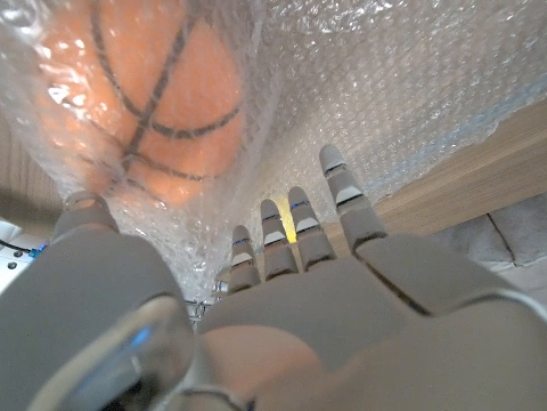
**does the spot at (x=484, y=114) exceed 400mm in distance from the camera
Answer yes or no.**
No

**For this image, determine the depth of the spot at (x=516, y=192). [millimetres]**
423mm

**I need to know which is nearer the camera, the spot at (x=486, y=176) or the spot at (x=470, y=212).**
The spot at (x=486, y=176)

